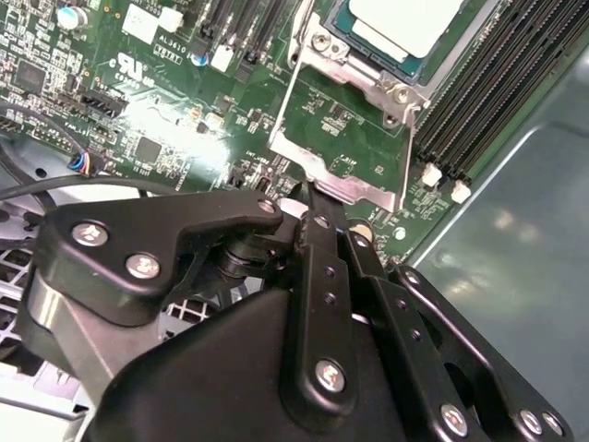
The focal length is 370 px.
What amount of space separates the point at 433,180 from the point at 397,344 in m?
0.124

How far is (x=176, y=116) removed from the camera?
7.01 inches

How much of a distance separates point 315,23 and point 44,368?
0.192 meters

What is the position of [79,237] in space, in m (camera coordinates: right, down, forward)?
(-0.039, 0.003, 0.066)

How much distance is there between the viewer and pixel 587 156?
0.155 meters

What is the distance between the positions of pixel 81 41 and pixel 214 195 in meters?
0.115

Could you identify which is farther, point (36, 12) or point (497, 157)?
point (497, 157)

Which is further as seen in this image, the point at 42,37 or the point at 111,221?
the point at 42,37

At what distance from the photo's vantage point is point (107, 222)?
73 mm

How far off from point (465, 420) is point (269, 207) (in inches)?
2.92

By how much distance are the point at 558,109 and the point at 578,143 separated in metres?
0.026

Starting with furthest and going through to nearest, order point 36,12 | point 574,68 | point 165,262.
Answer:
1. point 574,68
2. point 36,12
3. point 165,262

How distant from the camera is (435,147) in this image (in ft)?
0.622

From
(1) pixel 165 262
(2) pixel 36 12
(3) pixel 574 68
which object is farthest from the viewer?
(3) pixel 574 68

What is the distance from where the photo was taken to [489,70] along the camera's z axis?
6.92 inches

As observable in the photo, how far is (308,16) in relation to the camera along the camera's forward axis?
0.158 meters

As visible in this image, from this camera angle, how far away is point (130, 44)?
161mm

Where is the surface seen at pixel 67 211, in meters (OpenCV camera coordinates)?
(-0.044, -0.002, 0.070)

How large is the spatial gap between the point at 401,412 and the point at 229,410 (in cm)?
3.5

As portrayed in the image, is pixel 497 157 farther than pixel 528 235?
Yes

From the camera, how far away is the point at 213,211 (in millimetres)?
97

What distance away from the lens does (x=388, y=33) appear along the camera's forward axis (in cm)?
15.9

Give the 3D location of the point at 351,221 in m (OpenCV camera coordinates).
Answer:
(0.032, 0.001, 0.211)
